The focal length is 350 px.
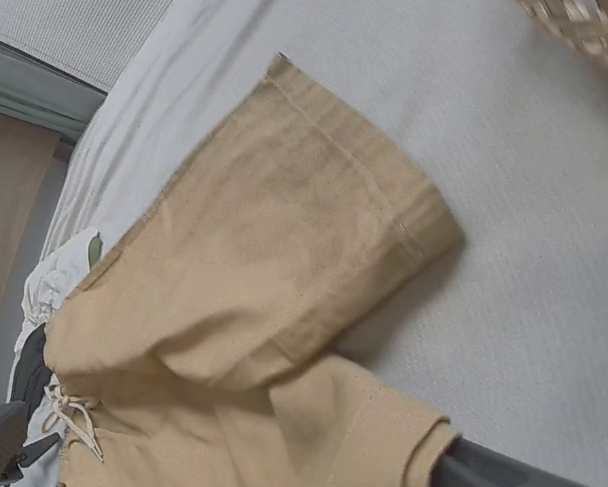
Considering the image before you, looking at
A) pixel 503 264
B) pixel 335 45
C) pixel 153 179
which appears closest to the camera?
pixel 503 264

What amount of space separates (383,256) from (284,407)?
74 mm

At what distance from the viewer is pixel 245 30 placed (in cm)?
36.4

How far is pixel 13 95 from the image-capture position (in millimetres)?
927

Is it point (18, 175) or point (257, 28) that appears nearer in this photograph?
point (257, 28)

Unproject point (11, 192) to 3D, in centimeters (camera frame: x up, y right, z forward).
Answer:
(17.9, -100.1, 93.5)

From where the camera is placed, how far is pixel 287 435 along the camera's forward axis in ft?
0.482

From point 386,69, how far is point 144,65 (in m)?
0.817

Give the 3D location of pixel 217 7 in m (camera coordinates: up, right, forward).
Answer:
(0.371, -0.115, 0.479)

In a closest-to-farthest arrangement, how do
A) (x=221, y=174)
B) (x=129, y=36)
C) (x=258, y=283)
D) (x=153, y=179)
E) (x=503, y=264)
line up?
1. (x=503, y=264)
2. (x=258, y=283)
3. (x=221, y=174)
4. (x=153, y=179)
5. (x=129, y=36)

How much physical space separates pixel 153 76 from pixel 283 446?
665 mm

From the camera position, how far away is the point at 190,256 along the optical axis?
27.3 centimetres

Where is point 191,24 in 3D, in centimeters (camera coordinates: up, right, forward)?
(40.4, -18.2, 55.6)

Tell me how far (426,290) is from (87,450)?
361 millimetres

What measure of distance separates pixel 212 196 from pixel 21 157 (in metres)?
1.228

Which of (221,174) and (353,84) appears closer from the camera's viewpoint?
(353,84)

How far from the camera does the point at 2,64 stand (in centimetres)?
83.8

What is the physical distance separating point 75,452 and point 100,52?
127.6 cm

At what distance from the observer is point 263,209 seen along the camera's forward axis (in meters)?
0.238

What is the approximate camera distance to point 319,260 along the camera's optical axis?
172mm

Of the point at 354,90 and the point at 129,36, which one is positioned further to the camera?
the point at 129,36

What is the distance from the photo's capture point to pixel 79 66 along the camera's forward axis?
1021 mm

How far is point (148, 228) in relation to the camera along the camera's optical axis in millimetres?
369
